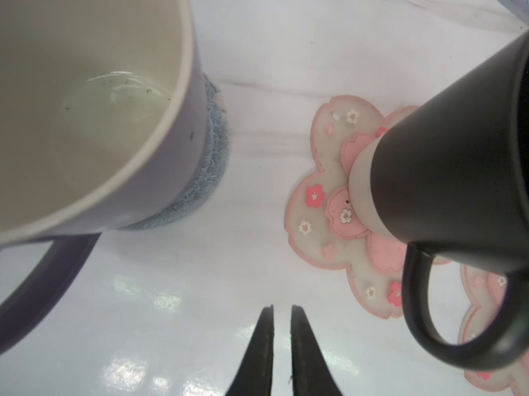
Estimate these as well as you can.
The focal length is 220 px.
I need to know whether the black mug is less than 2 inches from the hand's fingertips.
No.
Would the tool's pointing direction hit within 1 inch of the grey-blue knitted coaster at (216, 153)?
No.
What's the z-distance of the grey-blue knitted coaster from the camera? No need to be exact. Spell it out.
Six inches.
